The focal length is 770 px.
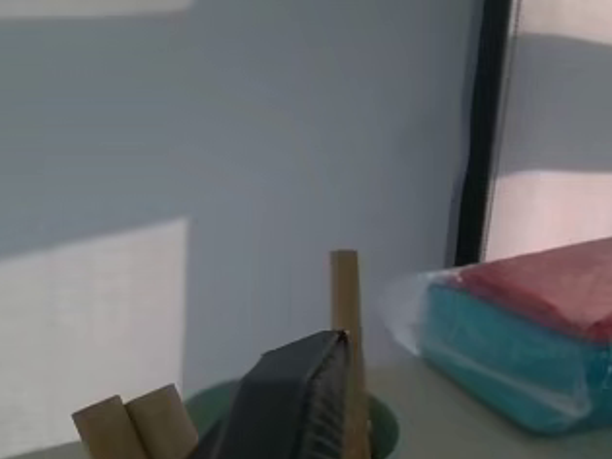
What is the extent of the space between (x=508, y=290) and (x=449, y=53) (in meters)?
0.388

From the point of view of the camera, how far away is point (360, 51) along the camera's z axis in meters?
0.814

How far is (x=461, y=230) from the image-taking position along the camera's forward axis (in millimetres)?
936

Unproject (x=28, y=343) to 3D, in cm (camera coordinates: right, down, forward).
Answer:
(-23.7, 10.0, 69.5)

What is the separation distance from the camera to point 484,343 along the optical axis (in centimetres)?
56.0

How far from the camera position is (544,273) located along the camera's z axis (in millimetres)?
603

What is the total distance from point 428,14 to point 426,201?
0.210m

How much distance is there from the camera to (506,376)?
1.750 feet

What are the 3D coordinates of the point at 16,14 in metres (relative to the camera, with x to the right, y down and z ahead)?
(-0.218, -0.162, 0.637)

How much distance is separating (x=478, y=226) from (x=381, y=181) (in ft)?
0.496

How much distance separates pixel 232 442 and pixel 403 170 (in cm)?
82.4

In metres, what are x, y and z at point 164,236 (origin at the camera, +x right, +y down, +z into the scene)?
(-0.129, 0.008, 0.743)

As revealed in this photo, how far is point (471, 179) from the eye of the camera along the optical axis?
0.923 meters

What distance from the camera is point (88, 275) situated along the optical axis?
0.711m

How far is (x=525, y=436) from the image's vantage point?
51.9cm

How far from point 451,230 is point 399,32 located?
0.251 m

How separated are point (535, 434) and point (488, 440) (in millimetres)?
37

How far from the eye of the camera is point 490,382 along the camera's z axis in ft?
1.778
